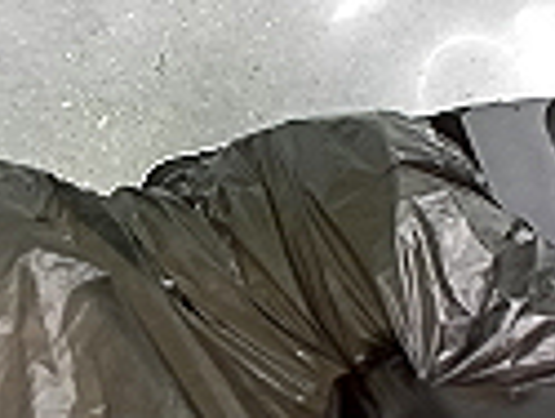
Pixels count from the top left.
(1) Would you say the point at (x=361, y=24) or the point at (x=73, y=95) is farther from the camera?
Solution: The point at (x=361, y=24).
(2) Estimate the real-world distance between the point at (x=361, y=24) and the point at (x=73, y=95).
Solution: 605 mm.
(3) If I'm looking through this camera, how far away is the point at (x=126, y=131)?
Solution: 749 mm.
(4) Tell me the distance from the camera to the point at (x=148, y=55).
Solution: 767 mm.
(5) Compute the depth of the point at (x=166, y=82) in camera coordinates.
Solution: 770 mm.
